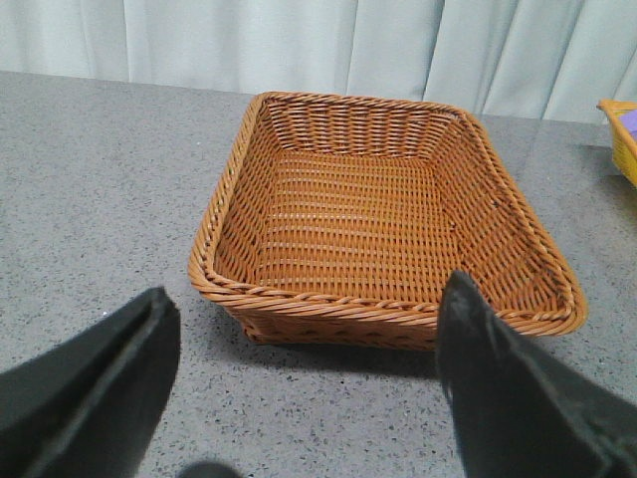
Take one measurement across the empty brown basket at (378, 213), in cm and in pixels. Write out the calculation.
True size ≈ 24.2 cm
Opposite edges: (204, 215), (542, 227)
Size in the image = sqrt((542 - 204)^2 + (227 - 215)^2) = 338 px
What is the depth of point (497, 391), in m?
0.085
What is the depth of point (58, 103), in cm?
62.8
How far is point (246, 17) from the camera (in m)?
0.670
